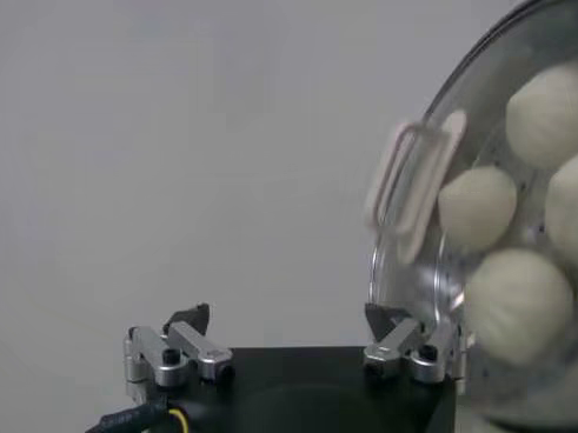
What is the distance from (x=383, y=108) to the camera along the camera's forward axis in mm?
597

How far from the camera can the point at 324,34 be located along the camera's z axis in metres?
0.587

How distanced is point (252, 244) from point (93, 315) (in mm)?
257

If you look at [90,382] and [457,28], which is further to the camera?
[457,28]

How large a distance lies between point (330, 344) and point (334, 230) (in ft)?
0.567

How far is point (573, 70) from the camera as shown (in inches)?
11.15

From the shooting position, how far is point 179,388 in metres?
0.151

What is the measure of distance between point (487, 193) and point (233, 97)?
1.241 ft

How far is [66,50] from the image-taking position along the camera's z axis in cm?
54.8

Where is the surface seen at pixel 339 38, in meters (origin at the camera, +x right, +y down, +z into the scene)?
(0.076, -0.269, 0.589)

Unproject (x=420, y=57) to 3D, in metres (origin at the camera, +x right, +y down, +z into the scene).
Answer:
(0.199, -0.241, 0.596)

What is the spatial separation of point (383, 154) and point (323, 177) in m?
0.099

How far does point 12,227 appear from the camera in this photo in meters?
0.541

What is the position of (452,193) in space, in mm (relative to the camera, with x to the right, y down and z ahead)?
(149, -21, 362)

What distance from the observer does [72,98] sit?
1.804 ft

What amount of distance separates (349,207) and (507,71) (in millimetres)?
295

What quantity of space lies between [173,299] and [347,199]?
300 mm

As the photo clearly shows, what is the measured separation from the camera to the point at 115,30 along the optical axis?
0.556 meters

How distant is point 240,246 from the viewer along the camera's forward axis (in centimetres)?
57.4
